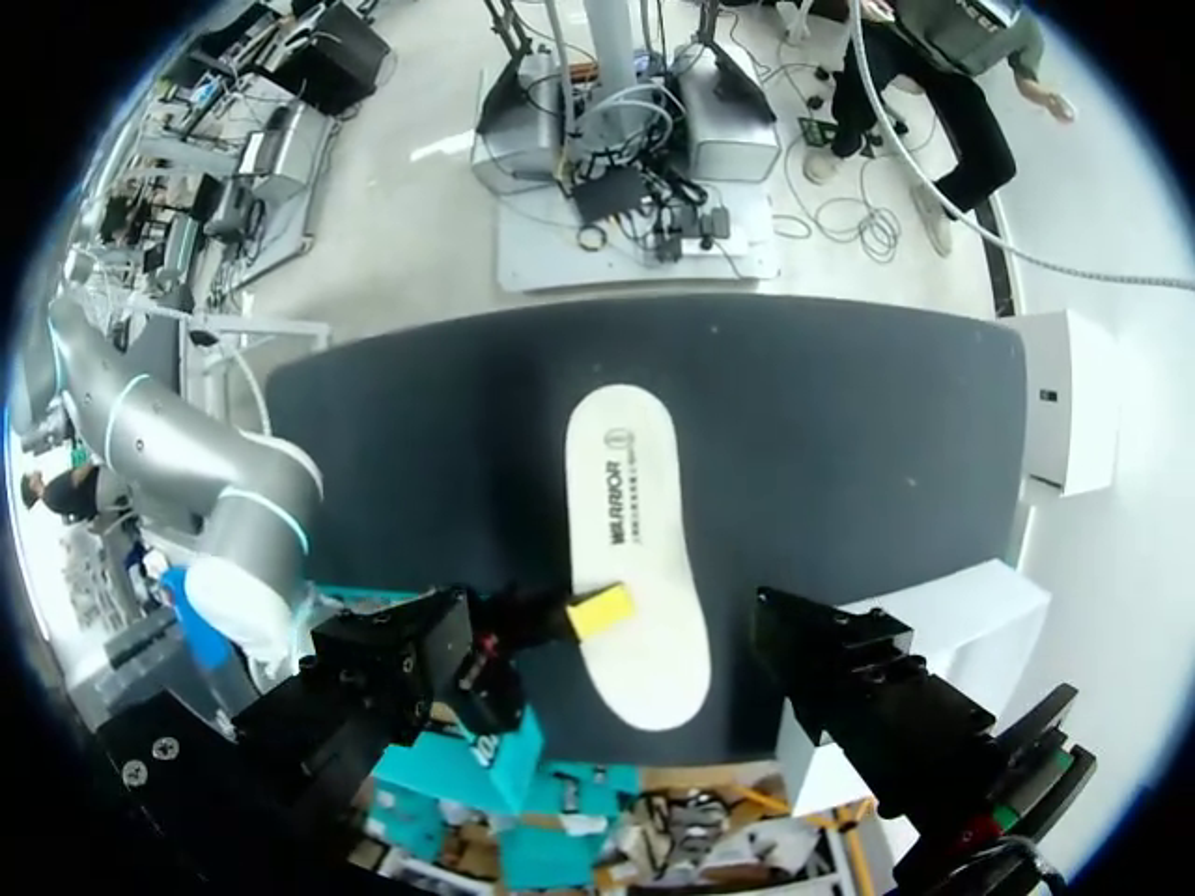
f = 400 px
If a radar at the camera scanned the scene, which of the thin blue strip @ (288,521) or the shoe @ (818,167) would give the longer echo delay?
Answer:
the shoe
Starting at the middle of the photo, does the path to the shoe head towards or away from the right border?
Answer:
towards
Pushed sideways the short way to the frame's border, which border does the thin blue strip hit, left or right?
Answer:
left
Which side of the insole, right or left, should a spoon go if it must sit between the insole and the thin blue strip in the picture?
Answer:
left
